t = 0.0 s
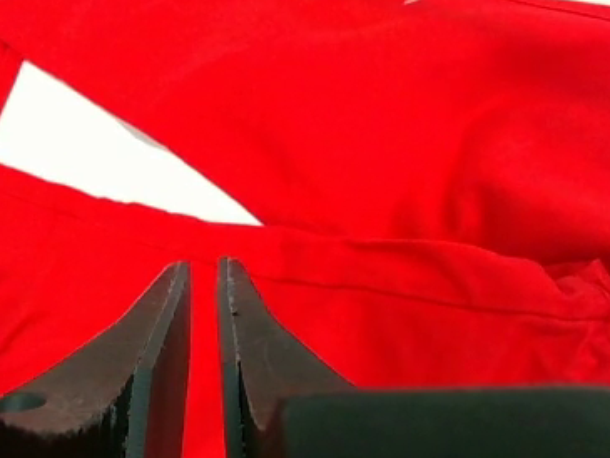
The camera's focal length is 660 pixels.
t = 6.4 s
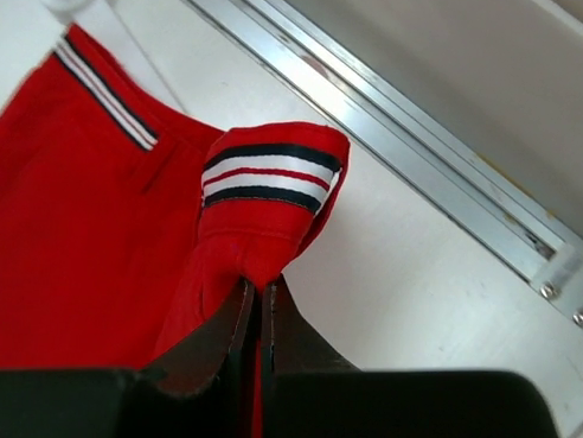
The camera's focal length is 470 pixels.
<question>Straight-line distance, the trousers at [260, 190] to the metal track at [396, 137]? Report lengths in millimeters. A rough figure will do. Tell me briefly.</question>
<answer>Around 247 mm.</answer>
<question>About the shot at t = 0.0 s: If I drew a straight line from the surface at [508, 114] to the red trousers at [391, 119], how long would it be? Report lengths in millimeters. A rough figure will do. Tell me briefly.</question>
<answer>Best guess: 67 mm.</answer>
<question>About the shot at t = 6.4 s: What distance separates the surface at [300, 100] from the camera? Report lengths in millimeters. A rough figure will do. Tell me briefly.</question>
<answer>Looks like 370 mm.</answer>
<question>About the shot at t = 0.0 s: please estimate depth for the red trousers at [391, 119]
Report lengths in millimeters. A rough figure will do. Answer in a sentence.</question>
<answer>I'd say 411 mm.</answer>
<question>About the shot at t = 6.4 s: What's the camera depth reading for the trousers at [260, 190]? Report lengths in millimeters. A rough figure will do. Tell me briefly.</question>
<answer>Looks like 148 mm.</answer>
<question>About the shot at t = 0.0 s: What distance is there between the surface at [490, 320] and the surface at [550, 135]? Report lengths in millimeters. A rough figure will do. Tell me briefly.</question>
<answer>Approximately 123 mm.</answer>
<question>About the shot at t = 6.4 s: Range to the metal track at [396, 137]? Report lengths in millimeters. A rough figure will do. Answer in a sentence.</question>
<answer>I'd say 371 mm.</answer>
